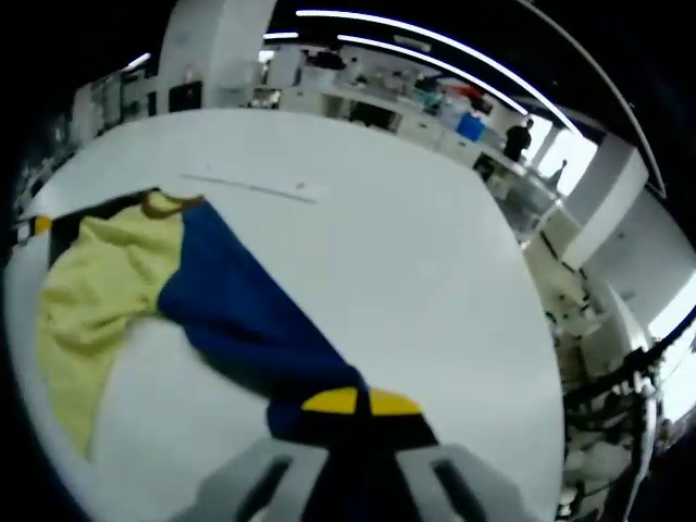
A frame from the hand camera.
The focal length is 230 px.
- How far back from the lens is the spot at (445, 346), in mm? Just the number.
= 228
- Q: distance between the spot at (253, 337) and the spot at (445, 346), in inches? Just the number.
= 7.5
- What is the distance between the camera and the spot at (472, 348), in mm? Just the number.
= 234
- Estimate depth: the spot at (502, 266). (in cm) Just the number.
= 36.2
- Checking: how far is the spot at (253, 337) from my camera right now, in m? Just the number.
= 0.172
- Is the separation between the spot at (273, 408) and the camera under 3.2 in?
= no
